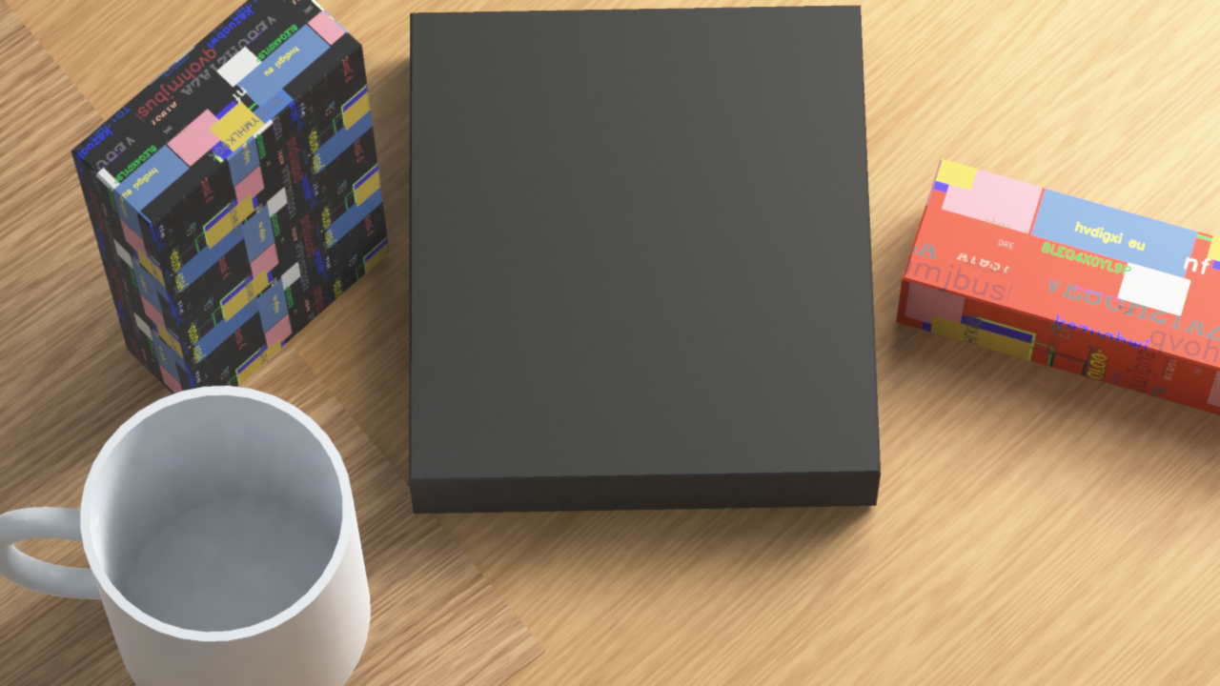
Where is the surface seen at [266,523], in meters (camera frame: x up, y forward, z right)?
(-0.060, 1.441, -0.114)

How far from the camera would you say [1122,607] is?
143.3 centimetres

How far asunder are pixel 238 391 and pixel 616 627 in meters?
0.158

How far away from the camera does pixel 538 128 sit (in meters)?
1.466

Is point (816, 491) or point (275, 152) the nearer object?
point (275, 152)

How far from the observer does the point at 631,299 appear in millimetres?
1441

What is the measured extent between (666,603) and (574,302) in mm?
104

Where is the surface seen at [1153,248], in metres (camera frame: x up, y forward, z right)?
(0.031, 1.441, 0.180)

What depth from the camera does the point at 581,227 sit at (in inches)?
57.14

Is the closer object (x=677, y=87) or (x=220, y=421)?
(x=220, y=421)

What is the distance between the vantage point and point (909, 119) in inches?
59.13

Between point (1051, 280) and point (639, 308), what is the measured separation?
136 mm

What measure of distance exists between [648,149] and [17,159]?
0.720ft

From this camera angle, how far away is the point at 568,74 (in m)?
1.473

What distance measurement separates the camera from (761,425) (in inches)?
56.05

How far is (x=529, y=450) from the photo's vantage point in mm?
1421

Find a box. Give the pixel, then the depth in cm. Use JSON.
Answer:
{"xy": [236, 193], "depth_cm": 134.5}
